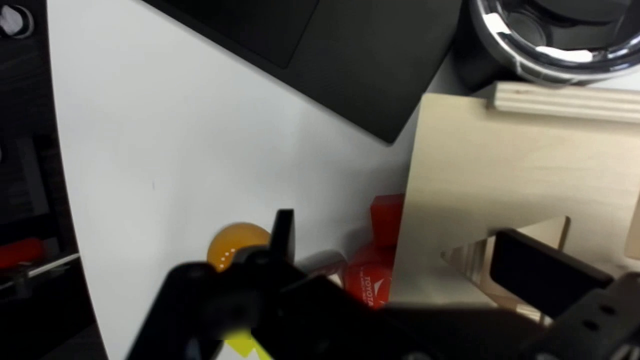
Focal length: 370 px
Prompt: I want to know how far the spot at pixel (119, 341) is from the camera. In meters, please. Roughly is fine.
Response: 0.36 m

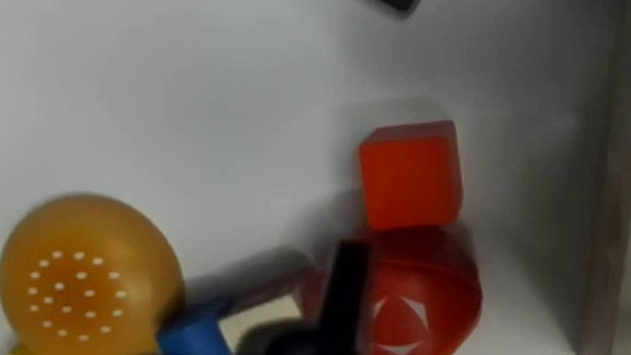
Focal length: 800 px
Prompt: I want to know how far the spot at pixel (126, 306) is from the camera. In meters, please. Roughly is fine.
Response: 0.30 m

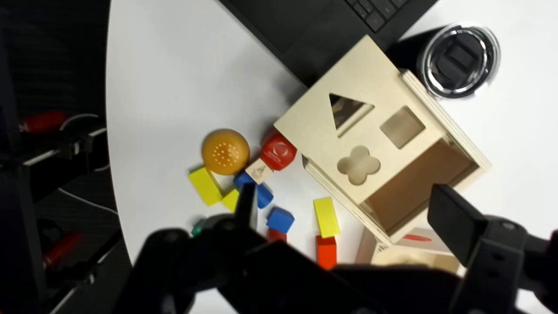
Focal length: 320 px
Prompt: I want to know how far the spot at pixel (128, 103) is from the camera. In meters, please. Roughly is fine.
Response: 0.45 m

